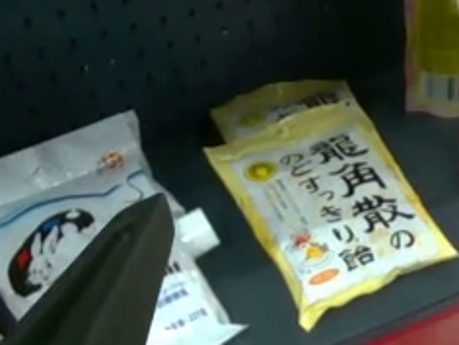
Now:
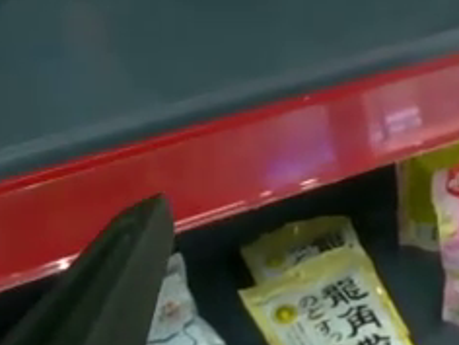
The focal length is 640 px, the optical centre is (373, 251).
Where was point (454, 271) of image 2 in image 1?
out of view
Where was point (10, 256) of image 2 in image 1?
out of view
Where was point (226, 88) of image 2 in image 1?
out of view
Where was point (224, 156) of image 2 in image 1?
out of view
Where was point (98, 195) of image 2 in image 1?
out of view
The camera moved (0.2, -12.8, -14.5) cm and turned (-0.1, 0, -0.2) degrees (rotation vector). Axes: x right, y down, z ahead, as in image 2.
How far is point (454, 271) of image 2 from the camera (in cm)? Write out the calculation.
Match in image 1: out of view, so can't triangulate
Depth by eye ≈ 62.6 cm
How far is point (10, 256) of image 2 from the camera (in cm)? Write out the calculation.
Match in image 1: out of view, so can't triangulate
Depth by eye ≈ 24.7 cm
